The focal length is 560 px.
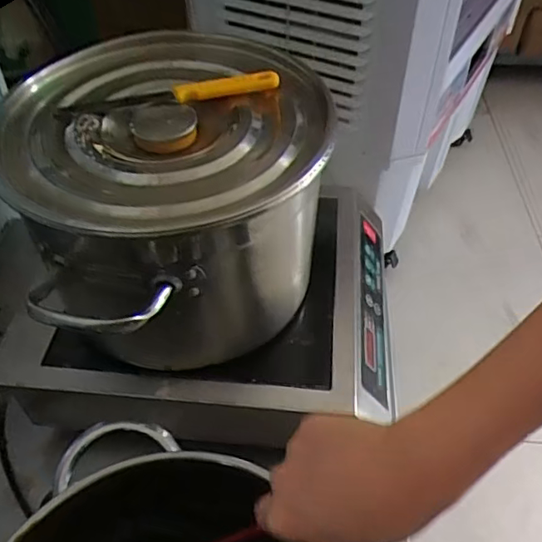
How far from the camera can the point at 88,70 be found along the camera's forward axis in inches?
22.12

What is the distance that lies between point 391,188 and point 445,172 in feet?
1.492

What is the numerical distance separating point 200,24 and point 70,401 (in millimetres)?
808

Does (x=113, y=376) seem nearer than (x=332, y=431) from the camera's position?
No

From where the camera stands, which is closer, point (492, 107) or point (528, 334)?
point (528, 334)

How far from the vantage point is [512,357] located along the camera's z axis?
32.0cm

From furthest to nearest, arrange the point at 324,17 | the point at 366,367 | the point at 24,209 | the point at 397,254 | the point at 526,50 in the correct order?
the point at 526,50 > the point at 397,254 > the point at 324,17 > the point at 366,367 > the point at 24,209

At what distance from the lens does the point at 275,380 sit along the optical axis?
57.5 centimetres

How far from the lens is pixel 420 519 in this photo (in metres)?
0.301

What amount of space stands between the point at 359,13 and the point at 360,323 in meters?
0.554

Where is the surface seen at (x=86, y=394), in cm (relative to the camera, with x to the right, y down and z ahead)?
(-18.7, 12.6, 57.0)

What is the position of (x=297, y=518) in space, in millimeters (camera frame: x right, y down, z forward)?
(14, 137, 310)

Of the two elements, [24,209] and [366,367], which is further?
[366,367]

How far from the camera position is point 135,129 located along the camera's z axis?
523mm

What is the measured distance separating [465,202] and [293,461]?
1294 mm

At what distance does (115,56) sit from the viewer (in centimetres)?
58.4

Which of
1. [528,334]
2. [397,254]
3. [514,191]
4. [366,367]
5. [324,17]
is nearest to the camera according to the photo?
[528,334]

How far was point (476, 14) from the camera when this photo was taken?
1.142 meters

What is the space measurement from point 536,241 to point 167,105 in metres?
1.190

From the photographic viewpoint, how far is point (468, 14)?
1.084 metres

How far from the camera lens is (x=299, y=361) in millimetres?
587

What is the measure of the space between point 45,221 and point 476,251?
1188mm

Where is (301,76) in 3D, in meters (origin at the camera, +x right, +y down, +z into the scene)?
(0.030, -0.195, 0.562)
